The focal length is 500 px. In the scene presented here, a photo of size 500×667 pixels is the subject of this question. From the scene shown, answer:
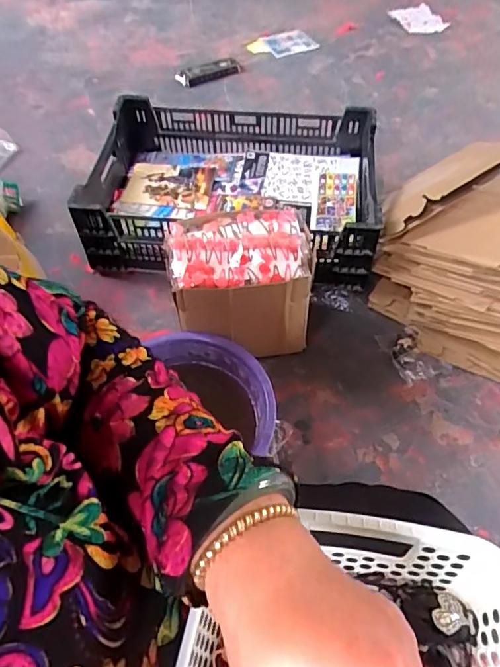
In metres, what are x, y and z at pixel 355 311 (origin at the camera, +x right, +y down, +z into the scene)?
(0.218, -0.046, 1.026)

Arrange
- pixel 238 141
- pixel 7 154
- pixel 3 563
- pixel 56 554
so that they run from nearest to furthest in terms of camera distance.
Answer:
pixel 3 563, pixel 56 554, pixel 238 141, pixel 7 154

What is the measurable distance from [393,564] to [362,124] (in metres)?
1.04

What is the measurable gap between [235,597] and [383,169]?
1.28 meters

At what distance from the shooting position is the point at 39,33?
6.321ft

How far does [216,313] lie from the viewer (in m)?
0.83

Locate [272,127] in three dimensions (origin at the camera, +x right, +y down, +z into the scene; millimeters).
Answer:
(53, -489, 1179)

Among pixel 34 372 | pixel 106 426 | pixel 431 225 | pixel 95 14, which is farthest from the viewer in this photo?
pixel 95 14

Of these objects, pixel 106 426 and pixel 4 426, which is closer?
pixel 4 426

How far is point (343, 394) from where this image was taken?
92.7 cm

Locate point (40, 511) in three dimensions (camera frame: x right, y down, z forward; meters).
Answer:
(-0.094, 0.080, 0.223)

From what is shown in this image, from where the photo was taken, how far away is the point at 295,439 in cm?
86.6

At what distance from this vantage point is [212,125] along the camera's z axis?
47.90 inches

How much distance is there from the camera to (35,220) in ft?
4.05

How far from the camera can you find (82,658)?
0.20m

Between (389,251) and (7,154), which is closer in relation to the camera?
(389,251)

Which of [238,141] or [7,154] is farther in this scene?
[7,154]

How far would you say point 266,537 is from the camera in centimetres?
22.3

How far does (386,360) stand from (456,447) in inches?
7.65

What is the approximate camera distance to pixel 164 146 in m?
1.28

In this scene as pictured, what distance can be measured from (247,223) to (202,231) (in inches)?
3.12

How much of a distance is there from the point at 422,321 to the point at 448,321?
0.05 metres

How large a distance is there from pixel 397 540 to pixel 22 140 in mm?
1592
